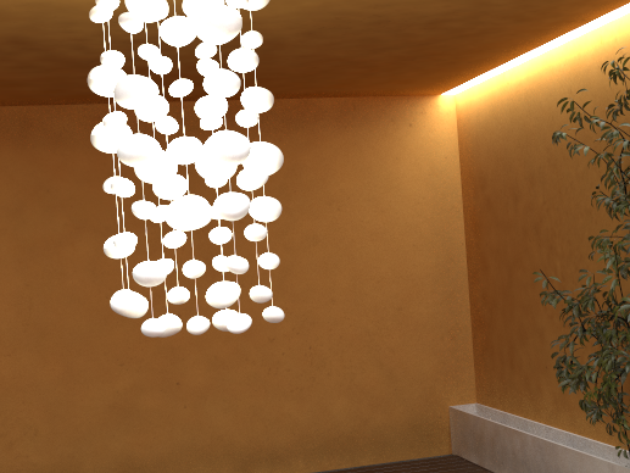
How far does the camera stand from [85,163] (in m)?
8.37

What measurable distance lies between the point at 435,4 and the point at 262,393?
3.96 m

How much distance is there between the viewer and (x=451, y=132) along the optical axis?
9011mm

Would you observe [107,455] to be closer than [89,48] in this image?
No

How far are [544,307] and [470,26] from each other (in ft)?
7.39

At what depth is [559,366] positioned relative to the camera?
633 centimetres

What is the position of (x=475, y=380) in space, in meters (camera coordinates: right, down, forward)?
(1.35, 1.21, 8.97)

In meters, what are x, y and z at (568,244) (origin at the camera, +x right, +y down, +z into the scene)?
(1.69, 0.05, 7.09)

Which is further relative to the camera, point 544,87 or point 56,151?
point 56,151

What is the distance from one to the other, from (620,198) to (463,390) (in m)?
3.34

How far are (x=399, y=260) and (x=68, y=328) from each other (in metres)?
2.65

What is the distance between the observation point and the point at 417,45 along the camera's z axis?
6.79 meters

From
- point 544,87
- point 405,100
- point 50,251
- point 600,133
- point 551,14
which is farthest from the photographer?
point 405,100

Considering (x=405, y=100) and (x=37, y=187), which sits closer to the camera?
(x=37, y=187)

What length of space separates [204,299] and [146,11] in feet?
15.5

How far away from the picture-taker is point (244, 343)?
338 inches

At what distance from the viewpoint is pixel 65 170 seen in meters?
8.34

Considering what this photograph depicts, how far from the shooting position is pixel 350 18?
5915mm

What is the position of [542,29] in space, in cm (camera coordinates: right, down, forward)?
(138, -125, 650)

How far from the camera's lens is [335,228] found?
8771 mm

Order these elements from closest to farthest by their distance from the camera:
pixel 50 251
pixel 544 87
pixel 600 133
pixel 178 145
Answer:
pixel 178 145, pixel 600 133, pixel 544 87, pixel 50 251

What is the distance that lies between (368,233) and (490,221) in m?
1.03

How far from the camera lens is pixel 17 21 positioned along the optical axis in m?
5.57
